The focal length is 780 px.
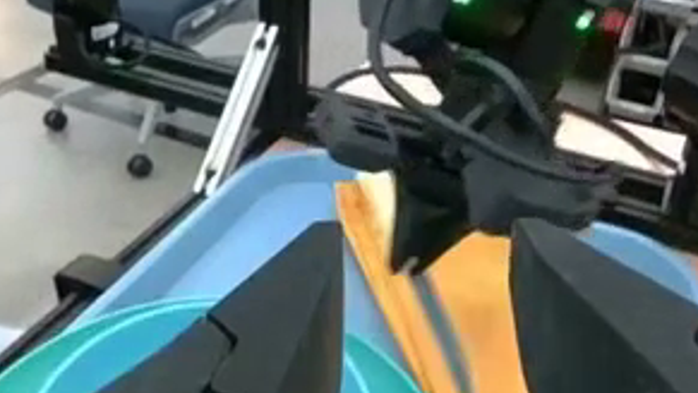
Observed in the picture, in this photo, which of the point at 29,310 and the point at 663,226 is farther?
the point at 29,310

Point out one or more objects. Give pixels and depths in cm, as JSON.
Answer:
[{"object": "napkin", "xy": [485, 310], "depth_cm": 51.3}]

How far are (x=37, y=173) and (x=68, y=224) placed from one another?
27.0 cm

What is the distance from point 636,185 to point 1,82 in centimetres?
234.4

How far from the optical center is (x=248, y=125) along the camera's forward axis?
2.110 ft

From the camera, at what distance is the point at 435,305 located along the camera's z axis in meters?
0.51

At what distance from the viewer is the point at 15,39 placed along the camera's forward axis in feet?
9.15

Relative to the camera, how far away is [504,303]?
521 mm

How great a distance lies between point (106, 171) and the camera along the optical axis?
210.4 centimetres

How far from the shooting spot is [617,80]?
221.4cm

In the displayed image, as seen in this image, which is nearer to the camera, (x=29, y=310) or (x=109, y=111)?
(x=29, y=310)

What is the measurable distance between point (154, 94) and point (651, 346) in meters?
0.73

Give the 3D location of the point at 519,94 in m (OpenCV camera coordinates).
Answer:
(0.089, -0.054, 0.403)

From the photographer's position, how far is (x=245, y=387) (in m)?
0.06

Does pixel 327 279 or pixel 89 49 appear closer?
pixel 327 279

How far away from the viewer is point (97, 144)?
86.84 inches

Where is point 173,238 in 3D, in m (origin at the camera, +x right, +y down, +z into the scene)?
(-0.120, 0.027, 0.535)

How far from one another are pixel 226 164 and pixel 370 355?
10.24 inches
